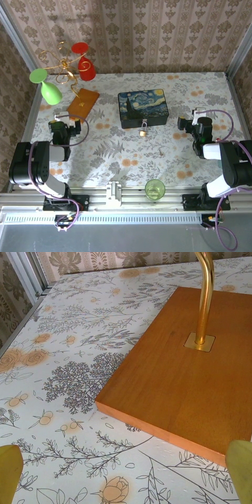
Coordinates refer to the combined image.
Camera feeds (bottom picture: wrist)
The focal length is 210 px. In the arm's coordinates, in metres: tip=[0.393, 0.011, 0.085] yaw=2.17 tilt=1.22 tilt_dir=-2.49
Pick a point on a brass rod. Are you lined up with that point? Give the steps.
Brass rod: pixel (205, 294)
Going straight down, the gripper lands at: (136, 494)
Offset right in the image ≈ 0.072 m
Offset up in the image ≈ 0.127 m
Image right, in the arm's axes = (cos(yaw), sin(yaw)) = (cos(2.17), sin(2.17)) = (-0.564, 0.826)
Image up, in the arm's axes = (-sin(yaw), cos(yaw)) = (-0.826, -0.564)
Move = offset right × image right + offset up × image up = 0.072 × (-0.564, 0.826) + 0.127 × (-0.826, -0.564) = (-0.146, -0.012) m
Target = tip + move = (0.393, 0.011) + (-0.146, -0.012) = (0.247, -0.001) m
Distance to move = √((-0.146)² + (-0.012)²) = 0.146 m
Lined up (within 0.02 m)? 0.146 ≥ 0.02, so no
